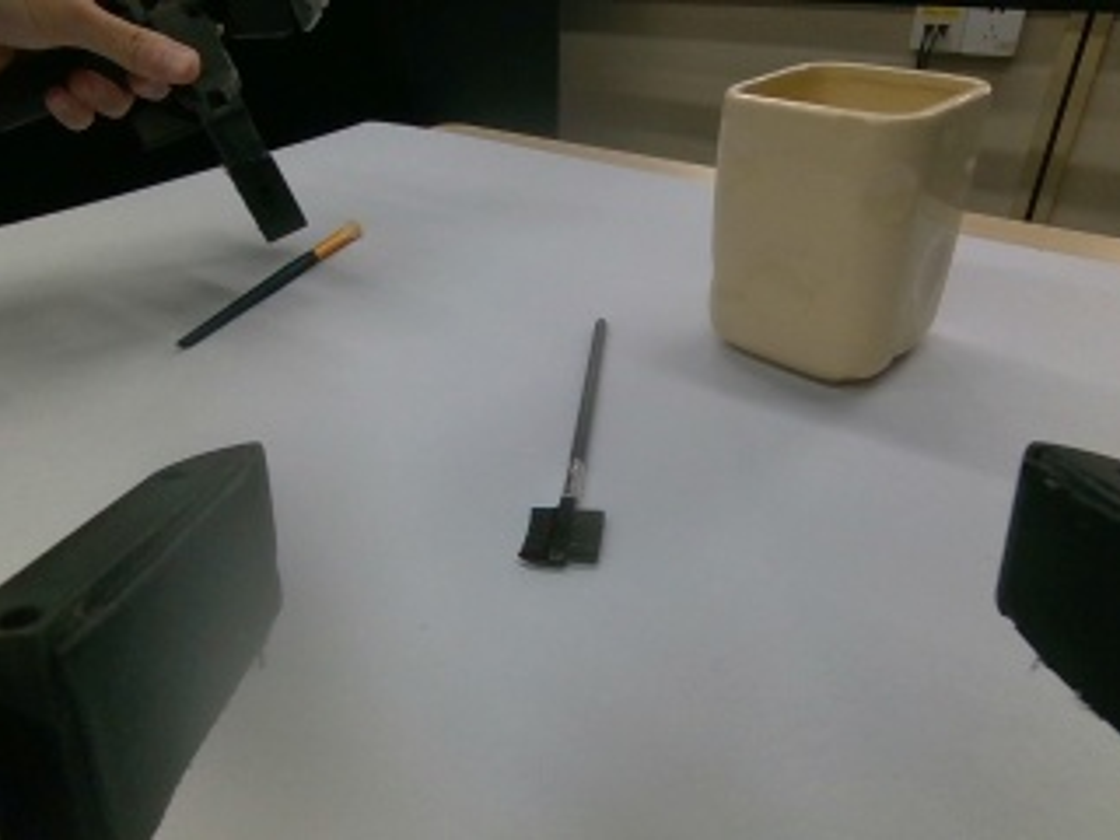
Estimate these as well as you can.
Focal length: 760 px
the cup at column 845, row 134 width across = 9.6 cm
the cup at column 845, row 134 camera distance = 26.1 cm
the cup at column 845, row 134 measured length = 13.9 cm
